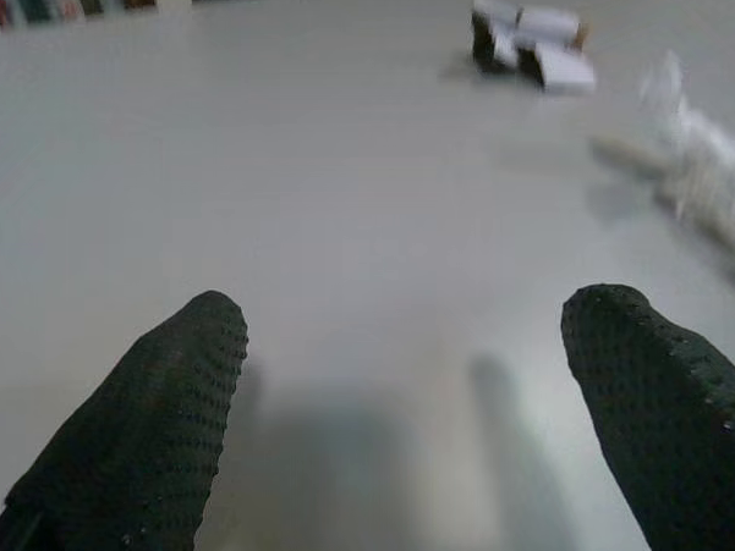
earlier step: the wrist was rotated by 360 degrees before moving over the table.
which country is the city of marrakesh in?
marrakesh is in morocco.

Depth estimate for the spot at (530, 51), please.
roughly 12.9 in

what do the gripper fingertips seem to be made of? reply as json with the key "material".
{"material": "textured rubber"}

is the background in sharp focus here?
no, the background is quite blurry, while the gripper fingertips look clearer.

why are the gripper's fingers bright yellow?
they aren't, they're a dark grey-green

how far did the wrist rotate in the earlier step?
the wrist rotated by 360 degrees.

